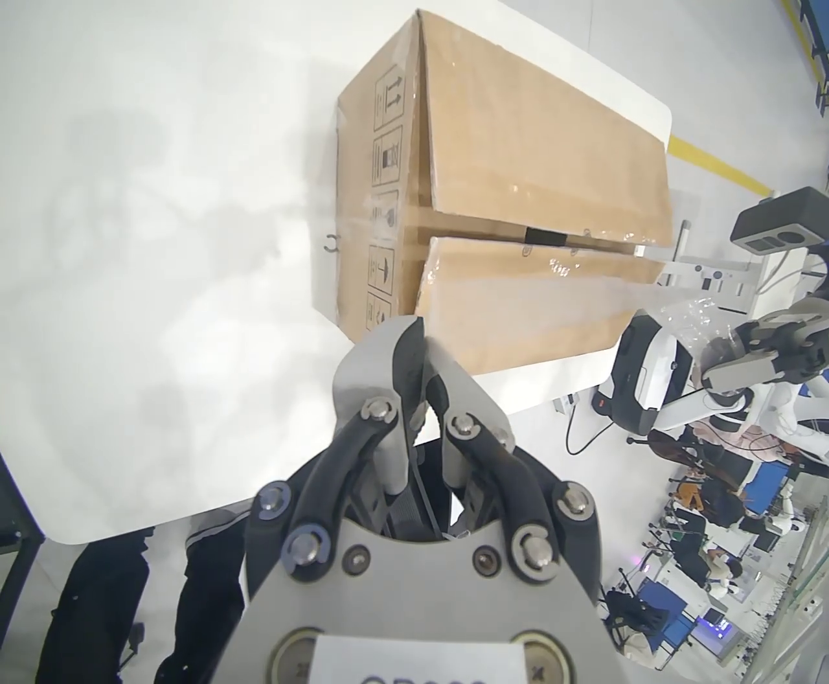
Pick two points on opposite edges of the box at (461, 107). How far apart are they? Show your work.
True size ≈ 15.3 cm
Edges: (433, 14), (509, 262)
Size in pixels = √((509 - 433)² + (262 - 14)²) = 259 px
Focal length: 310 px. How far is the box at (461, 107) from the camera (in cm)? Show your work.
Depth = focal length × true size / size in pixels = 310 × 15.3 / 259 = 18.3 cm
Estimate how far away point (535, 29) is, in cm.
36.8
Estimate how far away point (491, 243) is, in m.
0.20
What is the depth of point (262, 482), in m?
0.38
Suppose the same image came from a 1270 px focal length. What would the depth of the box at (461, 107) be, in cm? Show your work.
Depth = focal length × true size / size in pixels = 1270 × 15.3 / 259 = 75.0 cm
